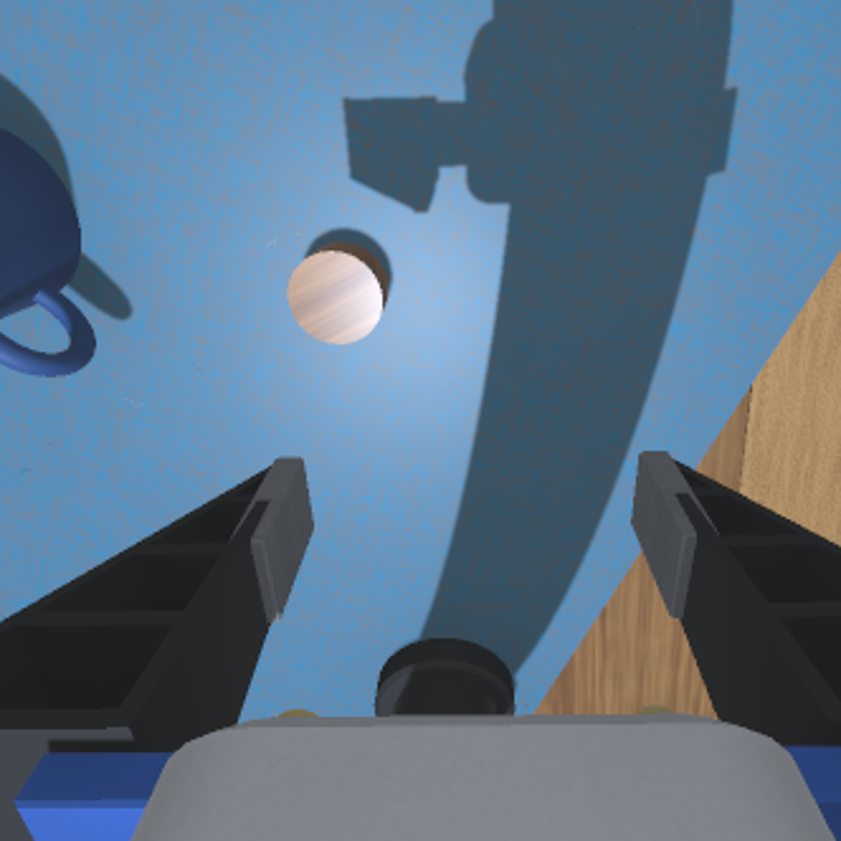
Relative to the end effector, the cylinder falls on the left.
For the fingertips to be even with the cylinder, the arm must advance 147 millimeters.
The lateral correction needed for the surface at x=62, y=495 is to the left.
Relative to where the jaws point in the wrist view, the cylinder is 6 millimeters up.
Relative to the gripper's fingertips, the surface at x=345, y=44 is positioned 50 millimeters to the left, 102 millimeters up and 170 millimeters forward.
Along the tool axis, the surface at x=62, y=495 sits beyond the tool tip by 171 millimeters.
